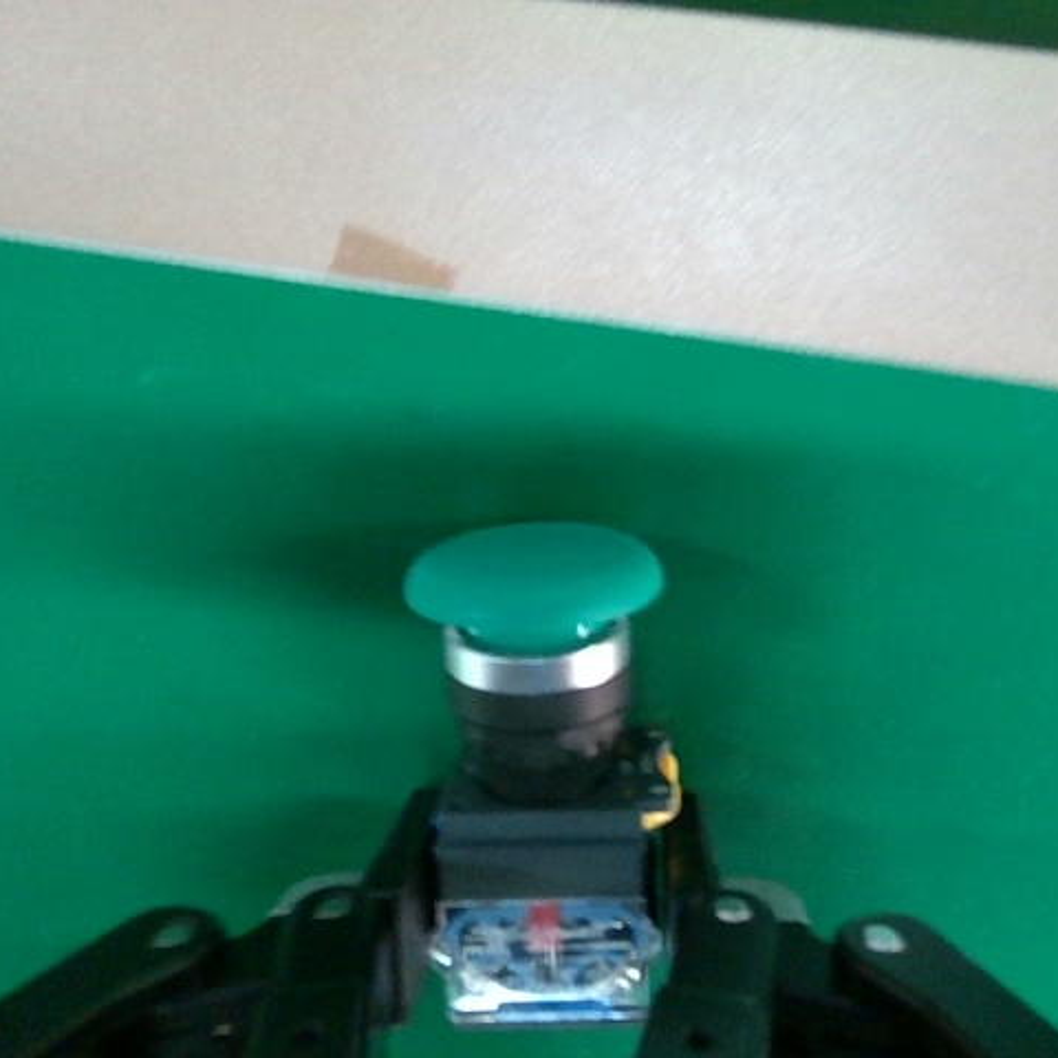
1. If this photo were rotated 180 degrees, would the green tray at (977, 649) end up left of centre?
Yes.
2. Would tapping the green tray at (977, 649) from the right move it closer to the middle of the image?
Yes.
